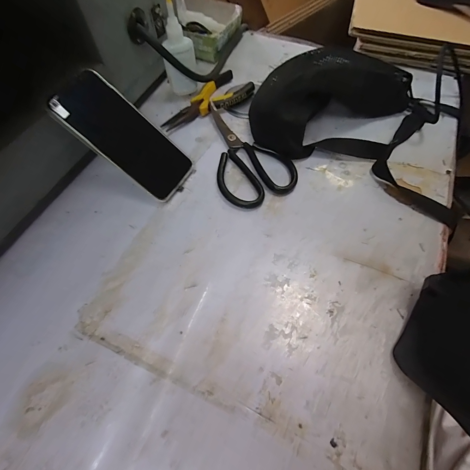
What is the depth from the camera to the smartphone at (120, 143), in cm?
32.1
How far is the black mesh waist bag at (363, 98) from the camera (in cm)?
36.1
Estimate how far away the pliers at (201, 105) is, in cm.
40.9
